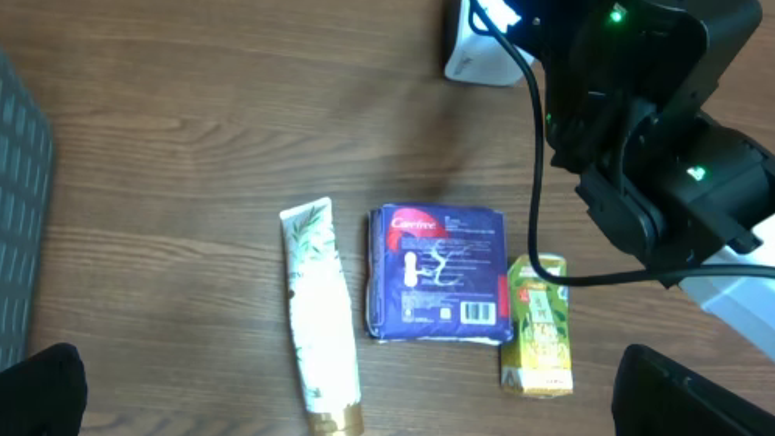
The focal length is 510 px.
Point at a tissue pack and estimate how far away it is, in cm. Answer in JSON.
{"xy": [438, 284], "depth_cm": 45.7}
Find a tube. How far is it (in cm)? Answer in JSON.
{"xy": [319, 310], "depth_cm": 44.5}
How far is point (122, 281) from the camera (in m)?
0.471
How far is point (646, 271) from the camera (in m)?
0.293
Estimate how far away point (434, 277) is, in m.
0.458
